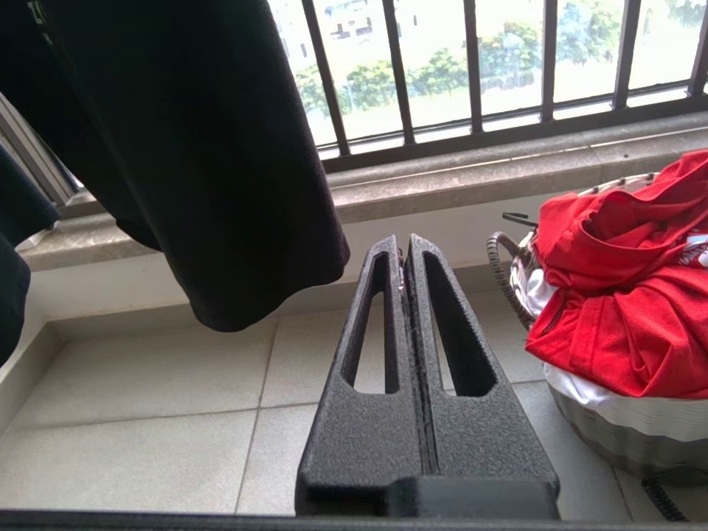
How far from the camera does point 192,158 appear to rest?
306 mm

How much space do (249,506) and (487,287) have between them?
63.6 cm

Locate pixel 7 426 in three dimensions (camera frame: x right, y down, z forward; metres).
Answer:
(-0.785, 0.364, 1.077)

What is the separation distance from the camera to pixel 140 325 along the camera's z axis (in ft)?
3.893

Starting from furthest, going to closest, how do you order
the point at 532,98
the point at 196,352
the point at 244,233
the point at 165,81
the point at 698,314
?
the point at 196,352, the point at 532,98, the point at 698,314, the point at 244,233, the point at 165,81

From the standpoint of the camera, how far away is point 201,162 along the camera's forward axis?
0.312m

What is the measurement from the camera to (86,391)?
1098mm

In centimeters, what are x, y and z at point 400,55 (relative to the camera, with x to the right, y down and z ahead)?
(7.8, -36.4, 82.9)

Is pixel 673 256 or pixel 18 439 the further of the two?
pixel 18 439

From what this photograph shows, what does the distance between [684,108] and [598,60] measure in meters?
0.179

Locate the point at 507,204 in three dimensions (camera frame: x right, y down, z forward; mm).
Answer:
(285, -115, 897)

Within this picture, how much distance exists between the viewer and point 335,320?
1084mm

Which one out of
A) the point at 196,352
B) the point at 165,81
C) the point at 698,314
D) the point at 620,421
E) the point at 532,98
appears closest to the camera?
the point at 165,81

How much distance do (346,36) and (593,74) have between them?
17.92 inches

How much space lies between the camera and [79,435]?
3.322 ft

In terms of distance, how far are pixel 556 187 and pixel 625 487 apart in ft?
1.648

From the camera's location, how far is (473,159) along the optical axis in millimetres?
924

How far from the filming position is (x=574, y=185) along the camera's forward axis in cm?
86.6

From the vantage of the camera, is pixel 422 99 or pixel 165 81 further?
pixel 422 99

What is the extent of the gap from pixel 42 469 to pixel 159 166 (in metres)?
0.971

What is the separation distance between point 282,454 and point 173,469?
21.5 centimetres

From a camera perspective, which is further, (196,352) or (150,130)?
(196,352)

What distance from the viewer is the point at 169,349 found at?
1.136m
